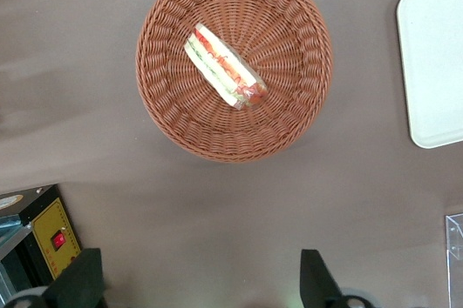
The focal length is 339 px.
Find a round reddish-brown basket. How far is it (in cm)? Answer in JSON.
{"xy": [167, 47], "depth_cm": 53.4}
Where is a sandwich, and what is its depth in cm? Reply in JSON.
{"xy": [225, 67], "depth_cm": 45.8}
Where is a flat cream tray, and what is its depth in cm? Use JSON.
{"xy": [458, 54], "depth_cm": 54.3}
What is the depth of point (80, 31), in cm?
54.2
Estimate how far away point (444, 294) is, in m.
0.685
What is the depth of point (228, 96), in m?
0.445
